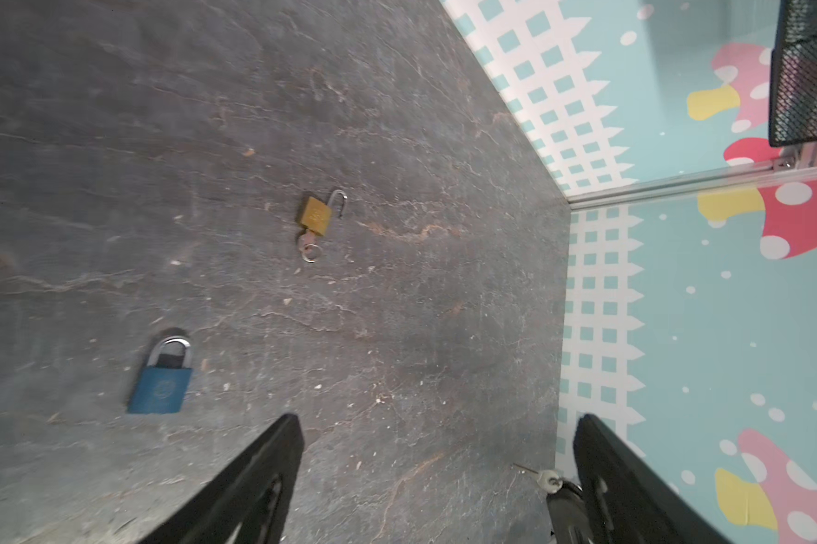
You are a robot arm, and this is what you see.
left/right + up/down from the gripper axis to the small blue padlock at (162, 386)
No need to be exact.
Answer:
Left by 16cm; down by 6cm
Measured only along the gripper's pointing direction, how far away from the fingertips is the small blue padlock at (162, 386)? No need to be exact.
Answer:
About 7cm
